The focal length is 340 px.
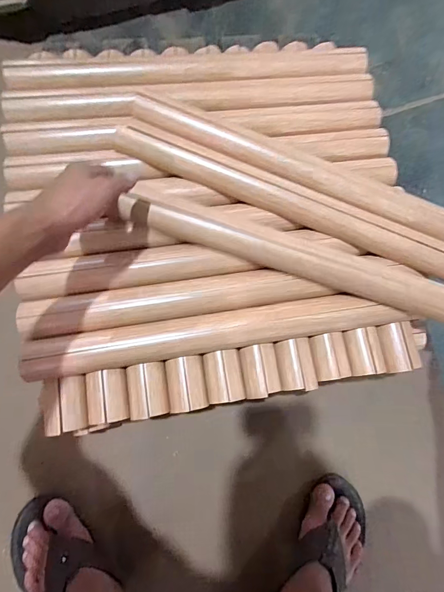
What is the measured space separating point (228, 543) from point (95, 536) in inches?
7.70

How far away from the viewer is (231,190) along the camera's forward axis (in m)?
0.47

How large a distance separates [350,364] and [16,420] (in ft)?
1.75

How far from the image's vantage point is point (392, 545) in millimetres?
551

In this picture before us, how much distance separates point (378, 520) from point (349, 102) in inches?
26.61

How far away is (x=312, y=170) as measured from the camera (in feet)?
1.59

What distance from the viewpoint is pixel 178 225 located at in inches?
17.53

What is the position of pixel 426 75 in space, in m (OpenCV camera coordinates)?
(0.571, -0.617, 0.960)

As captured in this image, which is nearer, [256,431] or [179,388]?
[179,388]

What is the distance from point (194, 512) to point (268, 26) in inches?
44.62

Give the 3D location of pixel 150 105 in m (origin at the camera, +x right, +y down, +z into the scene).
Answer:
(-0.098, -0.262, 0.472)

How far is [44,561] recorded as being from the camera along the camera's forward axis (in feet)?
1.52

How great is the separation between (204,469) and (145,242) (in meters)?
0.37

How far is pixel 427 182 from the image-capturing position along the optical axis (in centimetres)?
88.5

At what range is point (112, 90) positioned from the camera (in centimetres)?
50.6

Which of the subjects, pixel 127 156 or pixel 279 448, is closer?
pixel 127 156

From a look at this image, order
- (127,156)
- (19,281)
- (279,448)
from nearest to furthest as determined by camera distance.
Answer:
1. (19,281)
2. (127,156)
3. (279,448)

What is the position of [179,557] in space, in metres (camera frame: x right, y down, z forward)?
(-0.063, 0.389, 0.512)

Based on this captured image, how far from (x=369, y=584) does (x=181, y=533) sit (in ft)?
1.00

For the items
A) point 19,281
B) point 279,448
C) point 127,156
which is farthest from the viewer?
point 279,448

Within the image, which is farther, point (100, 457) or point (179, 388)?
point (100, 457)

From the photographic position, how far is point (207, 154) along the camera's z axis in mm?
472

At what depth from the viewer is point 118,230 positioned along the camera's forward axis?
451mm
